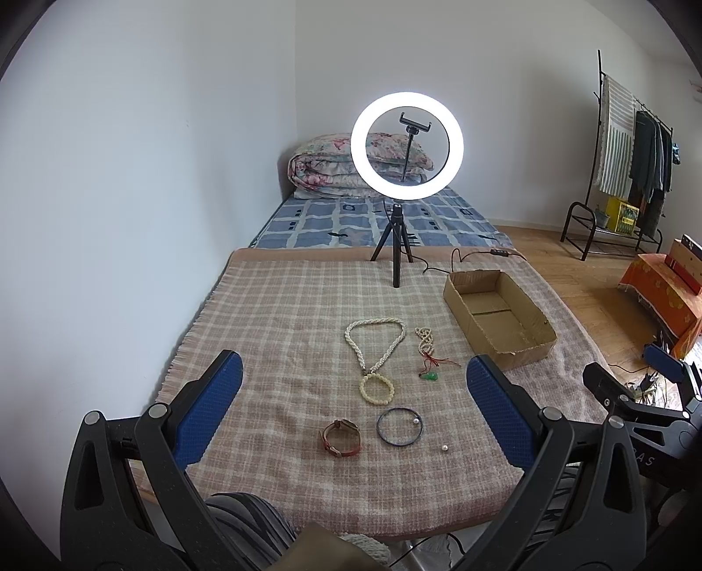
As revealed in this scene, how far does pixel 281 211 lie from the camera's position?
123.1 centimetres

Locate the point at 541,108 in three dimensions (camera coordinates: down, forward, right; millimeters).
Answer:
(-1287, 1384, 1443)

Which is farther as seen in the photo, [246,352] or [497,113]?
[497,113]

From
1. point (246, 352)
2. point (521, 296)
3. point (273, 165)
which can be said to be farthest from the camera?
point (273, 165)

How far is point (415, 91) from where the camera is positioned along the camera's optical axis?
1.45 metres

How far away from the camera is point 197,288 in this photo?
1.948ft

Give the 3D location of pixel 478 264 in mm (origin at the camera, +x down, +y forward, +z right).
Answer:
(-39, 765, 383)

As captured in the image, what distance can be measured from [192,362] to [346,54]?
1.84 metres

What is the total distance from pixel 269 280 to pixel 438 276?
454mm

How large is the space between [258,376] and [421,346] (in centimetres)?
31.2

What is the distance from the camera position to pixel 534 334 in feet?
1.60

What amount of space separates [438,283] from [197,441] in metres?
0.68

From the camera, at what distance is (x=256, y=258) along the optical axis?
78.5cm

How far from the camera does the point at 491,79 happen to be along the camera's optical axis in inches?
52.61

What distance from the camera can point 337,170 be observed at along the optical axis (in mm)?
1297

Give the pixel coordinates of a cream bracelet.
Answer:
[376, 390]

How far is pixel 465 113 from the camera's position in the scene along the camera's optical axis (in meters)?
1.50

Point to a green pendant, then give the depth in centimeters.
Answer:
(429, 376), 44.3 centimeters

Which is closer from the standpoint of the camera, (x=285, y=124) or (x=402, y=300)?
(x=402, y=300)
